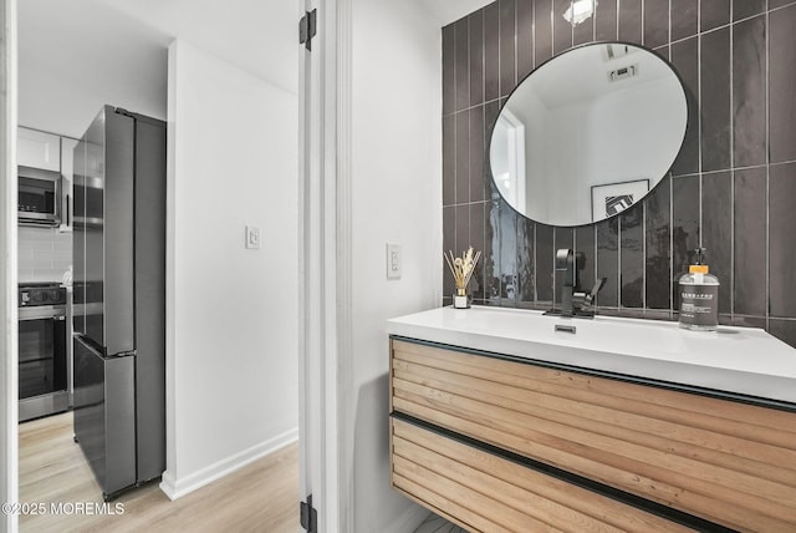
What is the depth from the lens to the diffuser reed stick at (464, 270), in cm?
160.1
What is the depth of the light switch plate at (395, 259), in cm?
145.9
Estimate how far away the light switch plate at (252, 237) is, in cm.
213.9
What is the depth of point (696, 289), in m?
1.05
